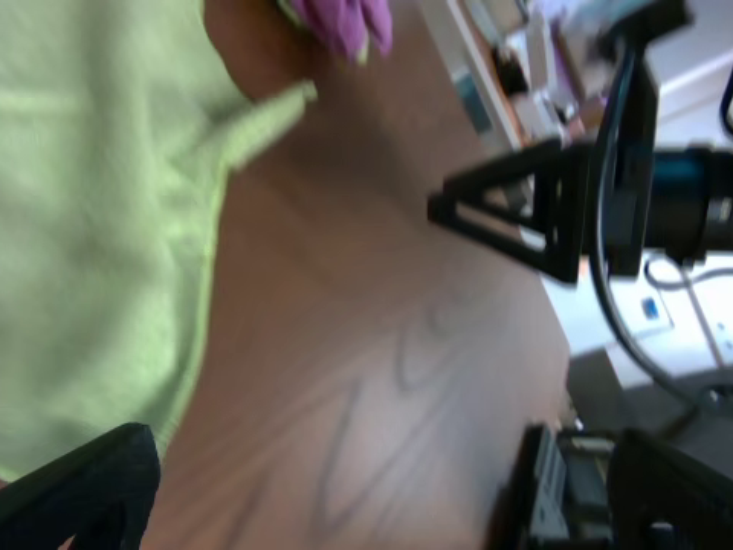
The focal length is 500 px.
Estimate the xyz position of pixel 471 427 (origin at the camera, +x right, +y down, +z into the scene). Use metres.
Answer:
(0.098, 0.143, 0.463)

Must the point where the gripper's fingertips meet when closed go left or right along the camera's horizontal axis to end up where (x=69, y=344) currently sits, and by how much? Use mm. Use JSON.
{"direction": "left", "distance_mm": 114}

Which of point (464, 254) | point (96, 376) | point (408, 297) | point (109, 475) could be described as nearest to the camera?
point (109, 475)

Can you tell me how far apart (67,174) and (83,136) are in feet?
0.078

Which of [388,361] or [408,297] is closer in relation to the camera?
[388,361]

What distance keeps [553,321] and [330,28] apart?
63.9cm

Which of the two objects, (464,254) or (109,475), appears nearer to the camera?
(109,475)

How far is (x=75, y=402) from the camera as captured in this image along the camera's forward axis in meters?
0.186

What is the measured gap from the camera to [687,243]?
244 mm

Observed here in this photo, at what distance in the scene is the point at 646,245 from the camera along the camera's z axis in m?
0.251

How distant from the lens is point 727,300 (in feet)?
10.520

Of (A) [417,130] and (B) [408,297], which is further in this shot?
(A) [417,130]

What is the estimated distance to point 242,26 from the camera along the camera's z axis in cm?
37.8

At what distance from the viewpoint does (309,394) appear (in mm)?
302

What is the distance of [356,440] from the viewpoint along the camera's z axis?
323 millimetres

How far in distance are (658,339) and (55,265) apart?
154.03 inches

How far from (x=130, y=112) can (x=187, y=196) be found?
0.048m

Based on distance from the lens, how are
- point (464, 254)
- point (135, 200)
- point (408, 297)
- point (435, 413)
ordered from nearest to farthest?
point (135, 200), point (435, 413), point (408, 297), point (464, 254)

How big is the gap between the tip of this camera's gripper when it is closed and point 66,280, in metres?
0.162

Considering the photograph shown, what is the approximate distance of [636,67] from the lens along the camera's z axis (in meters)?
0.221

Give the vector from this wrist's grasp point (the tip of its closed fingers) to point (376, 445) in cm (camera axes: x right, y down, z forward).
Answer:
(0.6, 8.3, 24.4)

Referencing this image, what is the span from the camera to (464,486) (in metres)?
0.417

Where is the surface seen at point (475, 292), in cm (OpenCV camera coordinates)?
(13.2, 2.1, 59.7)

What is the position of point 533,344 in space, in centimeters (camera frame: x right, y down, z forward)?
(24.6, 10.2, 72.4)

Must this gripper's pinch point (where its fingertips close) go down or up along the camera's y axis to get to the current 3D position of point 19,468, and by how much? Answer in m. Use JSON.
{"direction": "down", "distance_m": 0.030}

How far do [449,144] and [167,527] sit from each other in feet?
2.033

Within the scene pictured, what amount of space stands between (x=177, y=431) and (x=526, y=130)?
3.920 feet
